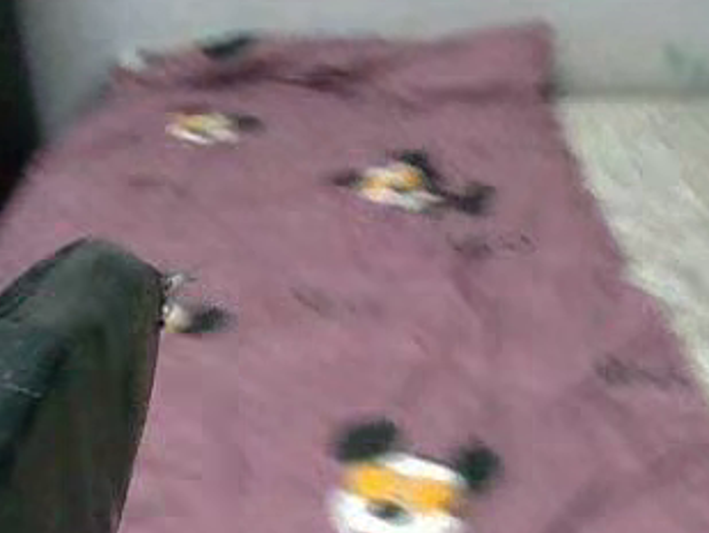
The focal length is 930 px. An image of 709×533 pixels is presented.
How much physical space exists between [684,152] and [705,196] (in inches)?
5.02

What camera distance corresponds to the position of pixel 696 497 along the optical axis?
614 millimetres

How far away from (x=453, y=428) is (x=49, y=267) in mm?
618

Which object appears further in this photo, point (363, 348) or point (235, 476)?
point (363, 348)

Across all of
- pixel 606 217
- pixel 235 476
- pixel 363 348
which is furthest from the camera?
pixel 606 217

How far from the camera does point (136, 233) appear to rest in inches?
37.42

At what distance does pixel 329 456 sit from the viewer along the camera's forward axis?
0.668 metres

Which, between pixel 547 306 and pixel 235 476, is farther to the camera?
pixel 547 306

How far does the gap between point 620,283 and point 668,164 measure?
355 millimetres

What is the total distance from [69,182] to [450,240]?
0.435m

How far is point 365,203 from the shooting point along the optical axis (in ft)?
3.245

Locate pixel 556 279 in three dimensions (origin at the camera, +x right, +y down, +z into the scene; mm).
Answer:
(184, 11, 845)

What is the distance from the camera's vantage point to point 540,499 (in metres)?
0.617

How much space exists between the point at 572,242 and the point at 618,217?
0.384ft

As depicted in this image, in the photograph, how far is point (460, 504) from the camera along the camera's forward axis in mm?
622

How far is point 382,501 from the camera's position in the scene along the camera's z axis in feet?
2.059

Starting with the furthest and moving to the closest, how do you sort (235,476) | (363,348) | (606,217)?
(606,217) → (363,348) → (235,476)

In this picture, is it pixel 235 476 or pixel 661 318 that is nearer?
pixel 235 476

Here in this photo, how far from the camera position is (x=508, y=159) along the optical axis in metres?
1.079

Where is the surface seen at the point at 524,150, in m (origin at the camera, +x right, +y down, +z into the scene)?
(0.202, -0.137, 1.100)

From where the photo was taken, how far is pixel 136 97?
1258 mm

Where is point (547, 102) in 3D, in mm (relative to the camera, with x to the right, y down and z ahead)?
(254, -216, 1220)

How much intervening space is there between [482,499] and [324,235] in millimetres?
383
